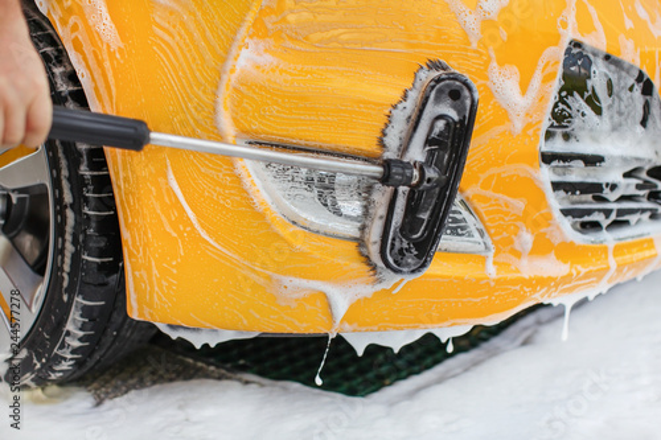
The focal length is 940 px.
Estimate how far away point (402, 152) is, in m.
1.21
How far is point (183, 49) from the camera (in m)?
1.17
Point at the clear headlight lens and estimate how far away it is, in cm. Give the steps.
Pixel: (348, 205)
Edge pixels: (255, 181), (488, 242)
Span in the image = √((488 - 255)² + (242 - 181)²) = 241 px
Physical span ≈ 31.9 cm
Depth = focal length · physical span / span in the image = 940 · 31.9 / 241 = 124.4 cm
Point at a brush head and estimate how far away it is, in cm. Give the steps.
Pixel: (436, 164)
Edge pixels: (391, 272), (447, 66)
Span in the image = √((447 - 391)² + (272 - 66)²) = 213 px
Physical span ≈ 27.9 cm
Depth = focal length · physical span / span in the image = 940 · 27.9 / 213 = 123.1 cm
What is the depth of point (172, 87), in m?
1.18
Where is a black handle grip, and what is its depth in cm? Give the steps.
Pixel: (98, 128)
Edge pixels: (53, 122), (148, 136)
Span in the image = √((148 - 53)² + (136 - 122)²) = 96 px
Physical span ≈ 10.7 cm
Depth = focal length · physical span / span in the image = 940 · 10.7 / 96 = 104.8 cm
